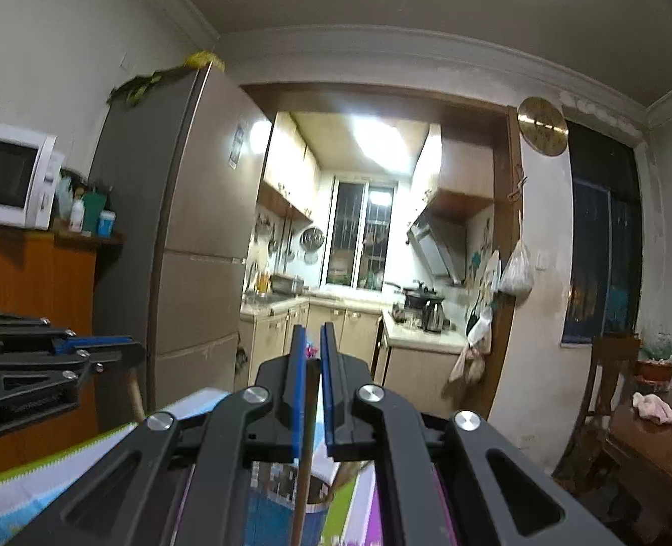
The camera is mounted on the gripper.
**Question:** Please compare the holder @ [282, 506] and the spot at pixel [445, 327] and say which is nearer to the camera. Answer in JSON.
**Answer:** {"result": "holder @ [282, 506]"}

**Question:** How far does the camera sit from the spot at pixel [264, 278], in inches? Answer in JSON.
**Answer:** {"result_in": 122.7}

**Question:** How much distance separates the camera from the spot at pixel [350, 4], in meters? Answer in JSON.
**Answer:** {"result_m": 1.217}

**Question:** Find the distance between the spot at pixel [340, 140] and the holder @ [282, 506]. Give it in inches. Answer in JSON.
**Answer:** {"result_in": 115.0}

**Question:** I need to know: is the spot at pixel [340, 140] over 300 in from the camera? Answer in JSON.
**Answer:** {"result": false}

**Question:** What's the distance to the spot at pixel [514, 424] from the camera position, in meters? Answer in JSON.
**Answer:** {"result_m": 1.328}

